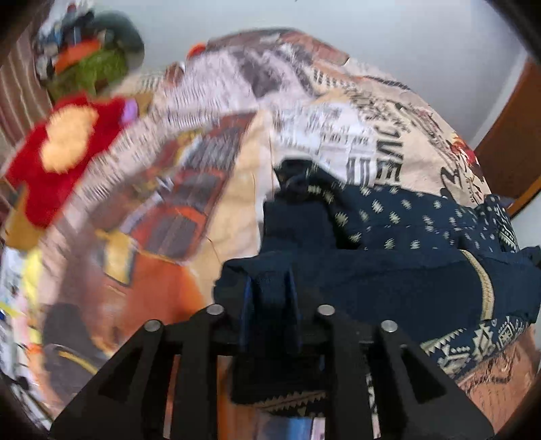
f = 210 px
Prompt: Work out how far point column 321, row 210 is from the camera's viewpoint. A rough figure will do.
Response: 0.19m

Prompt: What's the depth to point column 418, row 170? A rough figure will do.
Response: 0.23m

Prompt: Estimate how far from the lens point column 308, row 109 is. A rough figure will do.
Response: 0.27m

Prompt: Point column 343, row 219 or point column 196, row 321: which one is farther away from the camera?
Response: point column 343, row 219

Prompt: Tell me the distance from the viewpoint to point column 152, row 375. A rough figure will do.
Response: 0.04m

Prompt: Report the depth value at point column 402, row 135. A rough figure will do.
Response: 0.23m

